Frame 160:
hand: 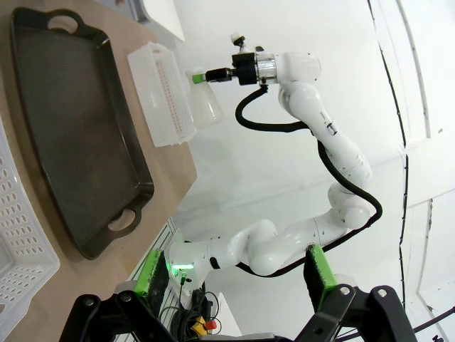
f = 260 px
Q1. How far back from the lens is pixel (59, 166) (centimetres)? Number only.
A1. 32

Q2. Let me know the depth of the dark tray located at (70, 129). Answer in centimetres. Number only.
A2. 36

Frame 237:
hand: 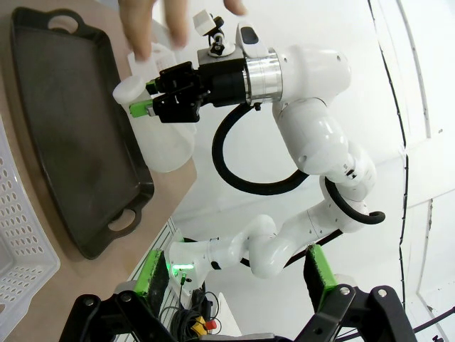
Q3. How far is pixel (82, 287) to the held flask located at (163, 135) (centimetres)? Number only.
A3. 27

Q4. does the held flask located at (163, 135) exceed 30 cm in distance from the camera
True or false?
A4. True.

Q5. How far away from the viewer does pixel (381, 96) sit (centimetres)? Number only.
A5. 138

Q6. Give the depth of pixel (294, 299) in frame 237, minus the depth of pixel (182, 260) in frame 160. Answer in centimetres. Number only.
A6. 106

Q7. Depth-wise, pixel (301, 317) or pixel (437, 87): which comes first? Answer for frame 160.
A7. pixel (437, 87)

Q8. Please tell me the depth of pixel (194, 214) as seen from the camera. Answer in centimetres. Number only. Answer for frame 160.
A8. 196

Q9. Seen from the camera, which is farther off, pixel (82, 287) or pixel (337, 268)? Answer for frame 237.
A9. pixel (337, 268)

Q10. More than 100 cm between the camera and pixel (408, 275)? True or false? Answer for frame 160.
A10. True.

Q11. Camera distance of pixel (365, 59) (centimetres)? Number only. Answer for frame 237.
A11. 132

